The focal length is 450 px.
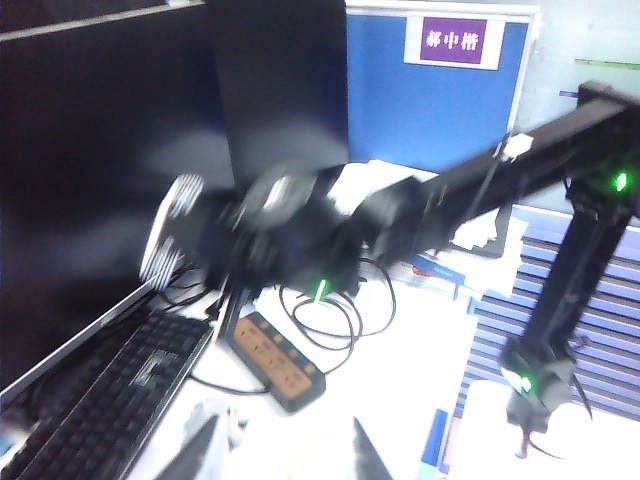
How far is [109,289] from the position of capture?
624 mm

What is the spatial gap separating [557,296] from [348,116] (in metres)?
0.66

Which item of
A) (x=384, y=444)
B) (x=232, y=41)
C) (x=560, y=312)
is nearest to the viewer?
(x=560, y=312)

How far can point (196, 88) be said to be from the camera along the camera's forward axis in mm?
674

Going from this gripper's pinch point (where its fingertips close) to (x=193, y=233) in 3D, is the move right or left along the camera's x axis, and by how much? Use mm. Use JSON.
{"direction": "left", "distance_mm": 99}

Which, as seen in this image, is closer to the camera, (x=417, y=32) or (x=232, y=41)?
(x=232, y=41)

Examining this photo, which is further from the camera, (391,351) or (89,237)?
(391,351)

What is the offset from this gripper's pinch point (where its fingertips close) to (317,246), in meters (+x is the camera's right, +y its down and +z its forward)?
(0.001, -0.034, 0.229)

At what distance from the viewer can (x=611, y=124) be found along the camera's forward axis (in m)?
0.38

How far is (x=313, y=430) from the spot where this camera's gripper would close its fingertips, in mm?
587

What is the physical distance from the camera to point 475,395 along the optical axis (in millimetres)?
679

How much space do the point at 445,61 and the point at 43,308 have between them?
0.79m

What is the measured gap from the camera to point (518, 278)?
108.4cm

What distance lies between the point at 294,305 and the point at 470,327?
31.8 cm

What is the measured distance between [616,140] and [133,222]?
573mm

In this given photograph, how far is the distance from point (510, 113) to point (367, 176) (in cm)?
31.4

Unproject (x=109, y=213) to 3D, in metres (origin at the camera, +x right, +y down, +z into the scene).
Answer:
(-0.284, -0.036, 0.591)

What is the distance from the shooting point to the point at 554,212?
100.4 cm

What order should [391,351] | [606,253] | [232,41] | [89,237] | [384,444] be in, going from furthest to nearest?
[391,351] > [232,41] > [384,444] > [89,237] > [606,253]

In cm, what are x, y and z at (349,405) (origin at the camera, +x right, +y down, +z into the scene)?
(3.1, 24.2, 66.9)

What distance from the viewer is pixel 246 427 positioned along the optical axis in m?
0.64

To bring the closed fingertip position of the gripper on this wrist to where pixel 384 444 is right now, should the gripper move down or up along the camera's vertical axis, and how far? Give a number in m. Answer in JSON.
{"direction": "down", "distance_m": 0.237}

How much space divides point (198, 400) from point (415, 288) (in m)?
0.44

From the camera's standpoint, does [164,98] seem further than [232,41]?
No

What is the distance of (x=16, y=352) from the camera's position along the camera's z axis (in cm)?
52.2

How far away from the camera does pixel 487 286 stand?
0.84m

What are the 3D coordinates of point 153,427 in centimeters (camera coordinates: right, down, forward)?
(-23.9, 25.4, 62.2)
